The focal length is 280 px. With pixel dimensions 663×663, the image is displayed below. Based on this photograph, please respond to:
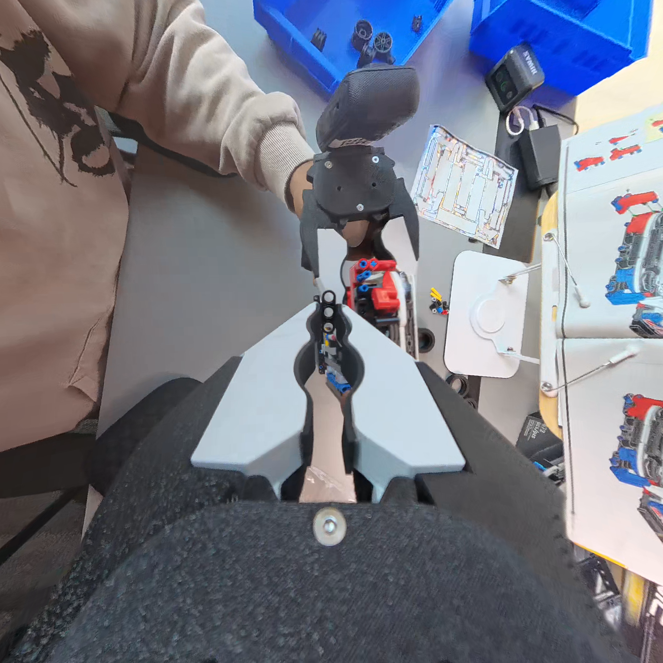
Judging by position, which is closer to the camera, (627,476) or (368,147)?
(368,147)

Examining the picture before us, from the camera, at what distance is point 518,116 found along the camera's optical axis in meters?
0.520

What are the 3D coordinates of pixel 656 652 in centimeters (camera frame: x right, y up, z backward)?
(35.3, -34.8, -30.2)

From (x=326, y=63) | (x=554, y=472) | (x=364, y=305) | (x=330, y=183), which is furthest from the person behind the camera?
(x=554, y=472)

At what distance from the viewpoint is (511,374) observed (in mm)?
538

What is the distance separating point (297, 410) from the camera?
7.6cm

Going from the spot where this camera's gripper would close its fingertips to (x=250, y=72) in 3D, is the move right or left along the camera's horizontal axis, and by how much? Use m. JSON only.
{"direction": "left", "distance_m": 0.121}

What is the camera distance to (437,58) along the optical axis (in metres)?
0.491

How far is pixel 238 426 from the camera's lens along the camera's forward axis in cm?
7.2

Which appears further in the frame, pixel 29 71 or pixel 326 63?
pixel 326 63

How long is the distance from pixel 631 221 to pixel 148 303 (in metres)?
0.592

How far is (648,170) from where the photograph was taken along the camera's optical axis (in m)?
0.290

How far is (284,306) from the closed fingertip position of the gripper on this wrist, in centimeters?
29.5

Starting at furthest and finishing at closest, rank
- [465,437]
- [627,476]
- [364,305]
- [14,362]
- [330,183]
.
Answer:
[627,476], [14,362], [330,183], [364,305], [465,437]

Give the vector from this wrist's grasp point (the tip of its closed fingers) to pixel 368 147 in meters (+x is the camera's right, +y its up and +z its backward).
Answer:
(0.031, 0.139, -0.079)

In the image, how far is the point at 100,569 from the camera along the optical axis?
1.86 inches

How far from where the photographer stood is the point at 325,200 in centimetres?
22.7

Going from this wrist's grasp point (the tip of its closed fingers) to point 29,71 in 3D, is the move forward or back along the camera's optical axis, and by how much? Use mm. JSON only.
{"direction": "forward", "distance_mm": 87}

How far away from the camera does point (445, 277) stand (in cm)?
50.4

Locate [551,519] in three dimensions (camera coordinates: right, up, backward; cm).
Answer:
(4.3, -3.7, -5.4)

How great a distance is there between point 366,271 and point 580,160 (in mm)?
350

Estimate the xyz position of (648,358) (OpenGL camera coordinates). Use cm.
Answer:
(33.2, -2.9, -29.1)

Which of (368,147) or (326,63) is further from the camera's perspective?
(326,63)

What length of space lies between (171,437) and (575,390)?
1.429 feet

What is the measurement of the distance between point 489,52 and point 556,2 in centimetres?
23.2

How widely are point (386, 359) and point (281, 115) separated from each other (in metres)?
0.301

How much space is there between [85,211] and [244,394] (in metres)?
0.374
